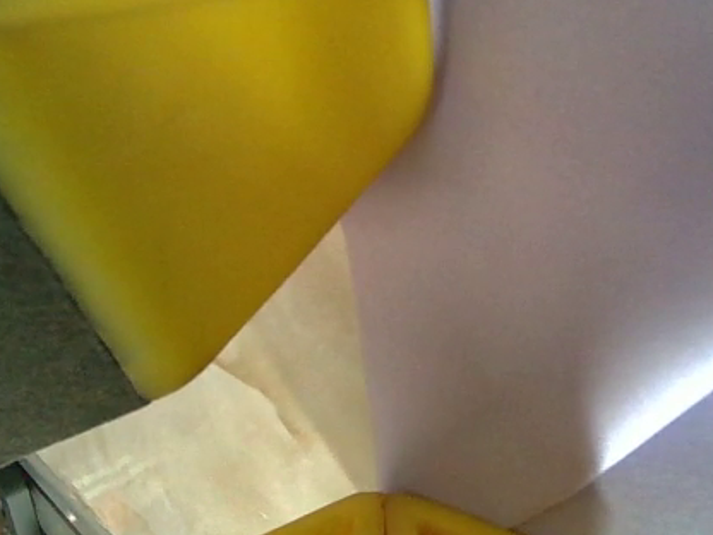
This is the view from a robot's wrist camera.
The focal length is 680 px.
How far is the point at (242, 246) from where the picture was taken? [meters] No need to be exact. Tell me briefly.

The distance from the camera to the point at (242, 246) is 0.06 meters.

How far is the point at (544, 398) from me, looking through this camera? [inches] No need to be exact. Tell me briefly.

Measured from the camera, the point at (544, 398) is 3 inches away.

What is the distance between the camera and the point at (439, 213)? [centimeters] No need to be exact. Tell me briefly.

The distance from the camera to the point at (439, 213) is 7 centimeters.

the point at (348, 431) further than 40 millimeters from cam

Yes

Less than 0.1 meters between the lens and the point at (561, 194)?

Yes

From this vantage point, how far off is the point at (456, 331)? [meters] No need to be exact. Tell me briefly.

Measured from the camera, the point at (456, 331) is 0.07 meters away.

